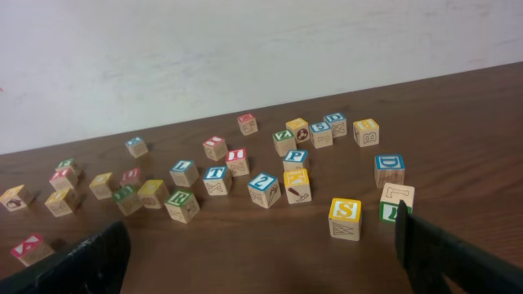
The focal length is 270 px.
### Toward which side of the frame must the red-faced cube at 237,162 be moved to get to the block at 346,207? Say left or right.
Right

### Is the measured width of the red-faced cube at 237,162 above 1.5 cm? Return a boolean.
True

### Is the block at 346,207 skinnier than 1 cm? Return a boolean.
False

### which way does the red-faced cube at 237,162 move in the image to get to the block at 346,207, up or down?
Down

